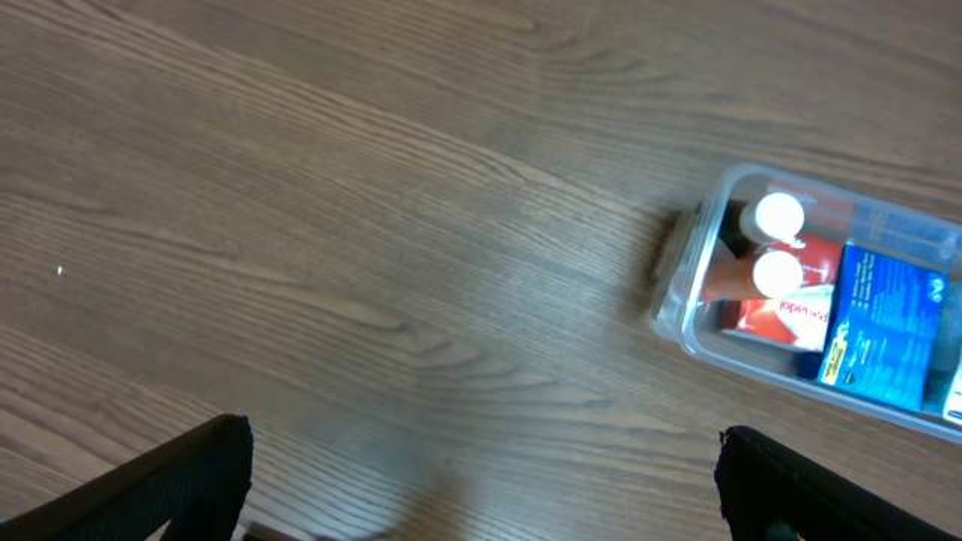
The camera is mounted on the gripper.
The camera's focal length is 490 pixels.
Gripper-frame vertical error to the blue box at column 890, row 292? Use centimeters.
down 10.6 cm

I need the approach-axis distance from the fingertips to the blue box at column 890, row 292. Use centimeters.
roughly 25.9 cm

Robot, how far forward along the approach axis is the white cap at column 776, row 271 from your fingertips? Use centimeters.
roughly 19.5 cm

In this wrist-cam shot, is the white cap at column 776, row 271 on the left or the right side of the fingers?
right

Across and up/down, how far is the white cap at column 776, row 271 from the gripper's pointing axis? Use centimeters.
right 17.8 cm / down 5.7 cm

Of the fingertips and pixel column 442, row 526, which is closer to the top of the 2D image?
the fingertips

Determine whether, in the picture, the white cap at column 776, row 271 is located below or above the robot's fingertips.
above

